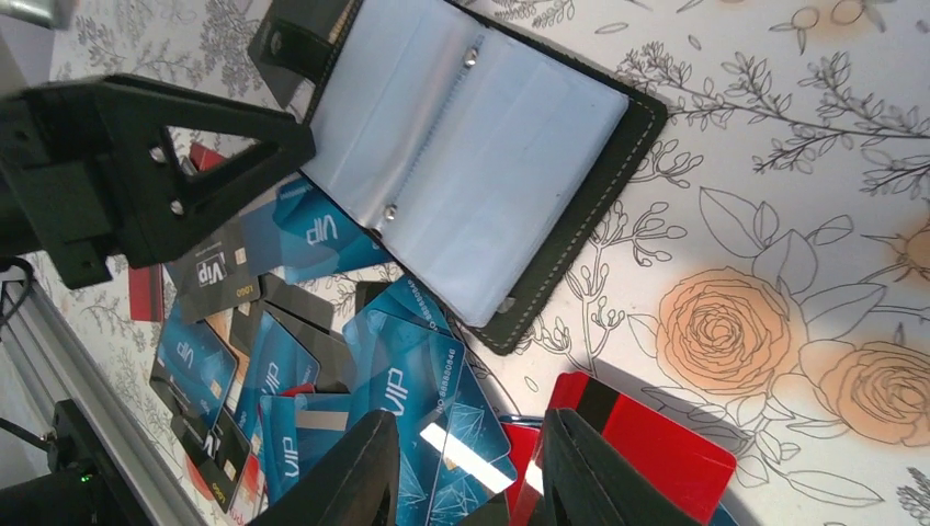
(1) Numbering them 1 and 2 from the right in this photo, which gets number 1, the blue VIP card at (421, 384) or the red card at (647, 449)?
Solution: the red card
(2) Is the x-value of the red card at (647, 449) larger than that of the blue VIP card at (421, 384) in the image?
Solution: yes
